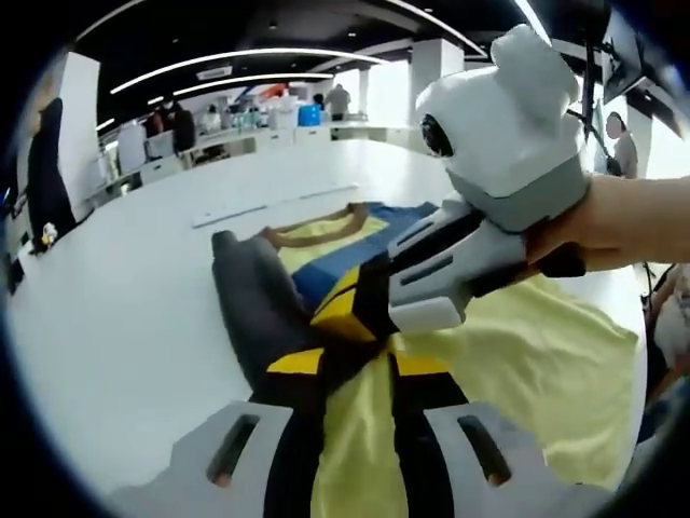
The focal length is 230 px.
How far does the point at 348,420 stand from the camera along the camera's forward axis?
0.106 metres

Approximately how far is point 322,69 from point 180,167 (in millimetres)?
5311

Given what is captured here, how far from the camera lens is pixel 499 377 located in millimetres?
122

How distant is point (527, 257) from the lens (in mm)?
70

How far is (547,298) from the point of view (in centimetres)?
17.6

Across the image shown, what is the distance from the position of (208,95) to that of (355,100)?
147.03 inches

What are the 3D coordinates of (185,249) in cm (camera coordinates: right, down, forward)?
(-22.1, -0.8, 23.9)

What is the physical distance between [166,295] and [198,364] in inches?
4.00

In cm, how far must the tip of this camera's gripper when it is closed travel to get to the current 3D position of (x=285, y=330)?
4.1

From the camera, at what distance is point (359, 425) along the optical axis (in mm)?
103

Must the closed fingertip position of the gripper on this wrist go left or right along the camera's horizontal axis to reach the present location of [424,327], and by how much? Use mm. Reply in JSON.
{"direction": "right", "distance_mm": 34}

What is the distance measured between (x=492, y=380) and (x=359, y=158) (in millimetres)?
633

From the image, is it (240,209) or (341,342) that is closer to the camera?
(341,342)

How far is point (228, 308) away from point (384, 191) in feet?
1.079

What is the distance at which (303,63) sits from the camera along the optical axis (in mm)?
4240

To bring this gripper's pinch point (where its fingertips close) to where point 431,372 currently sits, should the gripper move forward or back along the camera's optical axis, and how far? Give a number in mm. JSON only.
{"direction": "back", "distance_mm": 40}

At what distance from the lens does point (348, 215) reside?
29.7 centimetres

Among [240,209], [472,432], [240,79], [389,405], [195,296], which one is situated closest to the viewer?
[472,432]

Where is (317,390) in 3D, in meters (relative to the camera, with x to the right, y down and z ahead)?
(-0.015, 0.053, 0.079)

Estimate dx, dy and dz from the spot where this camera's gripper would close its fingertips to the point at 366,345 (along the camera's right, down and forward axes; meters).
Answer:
(0.010, 0.008, 0.016)

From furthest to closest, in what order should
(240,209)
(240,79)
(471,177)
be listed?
(240,79) → (240,209) → (471,177)

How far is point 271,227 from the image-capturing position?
0.932 ft

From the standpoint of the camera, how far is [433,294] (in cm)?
9.0

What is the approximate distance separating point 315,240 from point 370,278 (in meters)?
0.132

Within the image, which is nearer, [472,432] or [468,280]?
[472,432]

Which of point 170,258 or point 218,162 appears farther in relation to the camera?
point 218,162

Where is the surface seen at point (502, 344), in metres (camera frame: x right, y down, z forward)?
(0.115, 0.069, 0.142)
